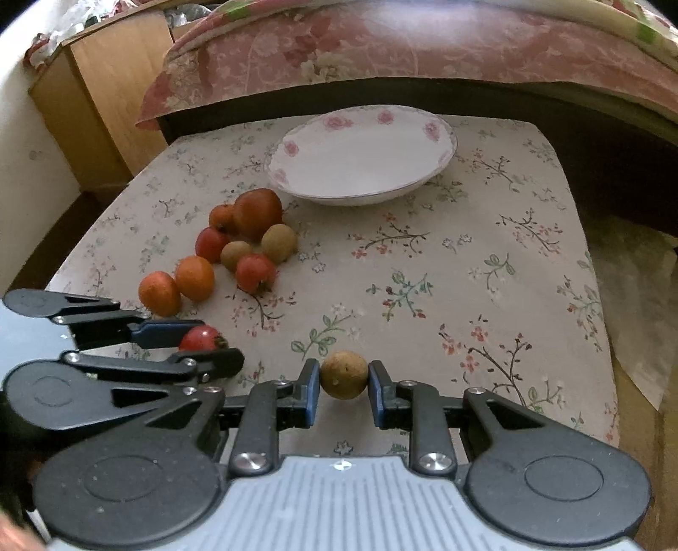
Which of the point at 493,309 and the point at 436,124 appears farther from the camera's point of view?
the point at 436,124

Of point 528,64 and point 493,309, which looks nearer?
point 493,309

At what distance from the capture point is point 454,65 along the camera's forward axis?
0.930 ft

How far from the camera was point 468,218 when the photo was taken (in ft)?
0.769

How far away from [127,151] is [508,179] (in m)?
0.952

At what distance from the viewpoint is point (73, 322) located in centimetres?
12.4

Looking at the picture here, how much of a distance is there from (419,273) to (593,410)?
14.9 cm

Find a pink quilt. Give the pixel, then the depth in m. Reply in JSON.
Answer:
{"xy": [381, 38], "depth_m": 0.291}

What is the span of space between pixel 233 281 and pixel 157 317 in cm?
7.6

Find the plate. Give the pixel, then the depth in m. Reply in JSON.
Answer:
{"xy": [364, 156], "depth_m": 0.303}

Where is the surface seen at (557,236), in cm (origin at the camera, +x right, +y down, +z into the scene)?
(17.1, -4.6, 20.7)

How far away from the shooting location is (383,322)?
0.197 metres

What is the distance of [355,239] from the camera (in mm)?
242

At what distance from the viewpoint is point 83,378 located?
9.4 cm

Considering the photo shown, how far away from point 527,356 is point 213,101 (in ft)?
1.739

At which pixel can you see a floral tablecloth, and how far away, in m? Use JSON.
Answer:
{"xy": [487, 271], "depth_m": 0.203}

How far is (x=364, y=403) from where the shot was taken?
0.554 feet

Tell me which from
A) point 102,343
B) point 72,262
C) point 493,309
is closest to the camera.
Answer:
point 102,343

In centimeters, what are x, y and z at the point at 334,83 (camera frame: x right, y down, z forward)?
(-1.1, -27.9, 35.2)

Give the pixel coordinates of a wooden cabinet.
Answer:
(106, 85)

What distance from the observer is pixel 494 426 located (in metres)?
0.064
